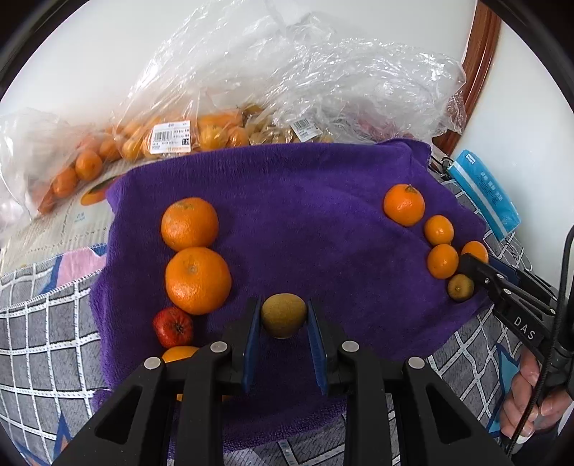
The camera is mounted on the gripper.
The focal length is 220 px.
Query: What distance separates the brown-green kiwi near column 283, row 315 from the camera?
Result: 10.8 centimeters
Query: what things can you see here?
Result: there's a purple fabric container, orange fruits, a small red fruit, brownish round fruits, clear plastic bags, a blue packet, a plaid cloth, black gripper fingers and part of a person's hand.
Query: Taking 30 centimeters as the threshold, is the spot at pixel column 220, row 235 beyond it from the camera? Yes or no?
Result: no
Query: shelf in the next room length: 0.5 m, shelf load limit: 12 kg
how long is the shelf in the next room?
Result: 0.5 m
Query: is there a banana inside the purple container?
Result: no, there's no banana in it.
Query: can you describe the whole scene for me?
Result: a purple fabric container sits on a plaid cloth with round fruits gathered along its left and right sides. black gripper fingers reach in from the bottom around a small brown fruit, while clear plastic bags with orange produce lie behind. a person's hand and some black equipment show at the right edge.
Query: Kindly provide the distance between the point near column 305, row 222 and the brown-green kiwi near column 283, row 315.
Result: 9.6 centimeters
